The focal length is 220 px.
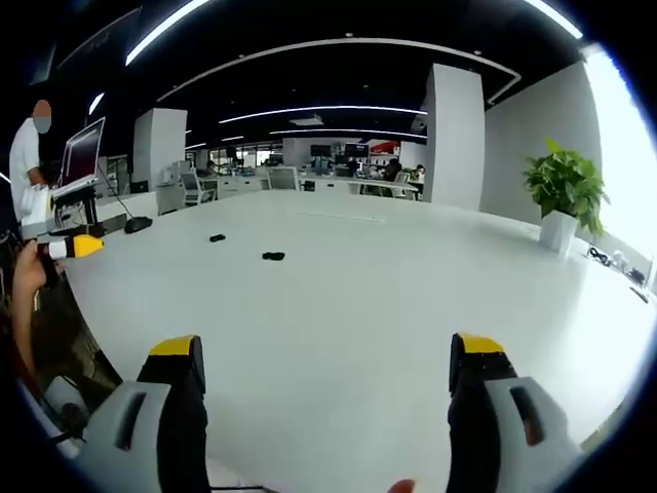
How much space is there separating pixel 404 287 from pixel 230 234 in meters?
0.34

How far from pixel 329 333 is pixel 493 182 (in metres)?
3.75

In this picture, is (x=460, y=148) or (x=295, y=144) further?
(x=295, y=144)

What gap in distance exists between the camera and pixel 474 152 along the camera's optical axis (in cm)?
214.9

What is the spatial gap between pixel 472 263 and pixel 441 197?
8.086 ft

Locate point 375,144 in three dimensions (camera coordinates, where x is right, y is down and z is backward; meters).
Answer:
(1.131, -2.429, -4.698)

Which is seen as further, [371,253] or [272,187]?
[272,187]

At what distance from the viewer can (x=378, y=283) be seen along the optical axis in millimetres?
269

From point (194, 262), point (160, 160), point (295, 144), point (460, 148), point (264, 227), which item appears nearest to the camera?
point (194, 262)

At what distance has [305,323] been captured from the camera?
0.20 metres

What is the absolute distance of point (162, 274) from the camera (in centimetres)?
24.1

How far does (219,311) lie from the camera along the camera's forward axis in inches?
7.74

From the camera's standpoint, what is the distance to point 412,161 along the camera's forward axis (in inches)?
180.58

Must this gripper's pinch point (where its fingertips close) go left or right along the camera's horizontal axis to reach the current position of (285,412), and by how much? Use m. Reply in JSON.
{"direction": "left", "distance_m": 0.038}

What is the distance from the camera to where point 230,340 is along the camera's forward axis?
0.538 ft

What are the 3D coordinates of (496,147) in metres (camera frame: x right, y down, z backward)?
(2.735, -1.599, -2.445)

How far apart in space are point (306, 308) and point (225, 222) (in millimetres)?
389

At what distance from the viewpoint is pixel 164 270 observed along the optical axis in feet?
0.83

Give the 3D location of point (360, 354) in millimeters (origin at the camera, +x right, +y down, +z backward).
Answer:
(27, 89, -159)

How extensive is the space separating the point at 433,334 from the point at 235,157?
607.1cm

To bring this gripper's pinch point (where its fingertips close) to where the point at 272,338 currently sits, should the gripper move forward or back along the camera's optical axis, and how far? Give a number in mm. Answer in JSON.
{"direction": "forward", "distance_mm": 45}

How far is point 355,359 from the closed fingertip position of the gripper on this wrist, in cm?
4.5

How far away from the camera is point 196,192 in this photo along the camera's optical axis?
2.92m

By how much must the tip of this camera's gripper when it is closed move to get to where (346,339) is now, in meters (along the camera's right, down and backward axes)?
(0.005, 0.026, -0.049)

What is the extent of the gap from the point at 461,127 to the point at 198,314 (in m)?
3.11

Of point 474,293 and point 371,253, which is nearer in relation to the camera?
point 474,293

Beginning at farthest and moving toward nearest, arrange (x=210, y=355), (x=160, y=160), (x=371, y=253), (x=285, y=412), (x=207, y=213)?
(x=160, y=160), (x=207, y=213), (x=371, y=253), (x=210, y=355), (x=285, y=412)
